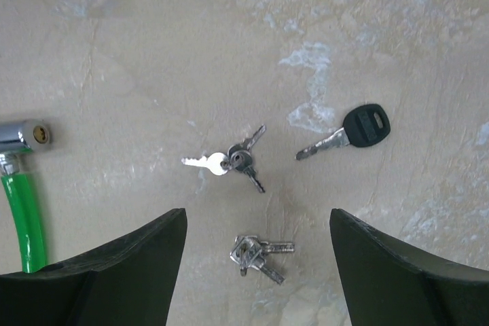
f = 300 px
**Question:** Pick the item nearer the photo's left edge: the cylinder at (19, 137) or the silver key at (216, 163)?
**Answer:** the cylinder

**Question:** In the camera image, the cylinder at (19, 137) is absent from which side of the silver key at (216, 163): right or left?
**Answer:** right

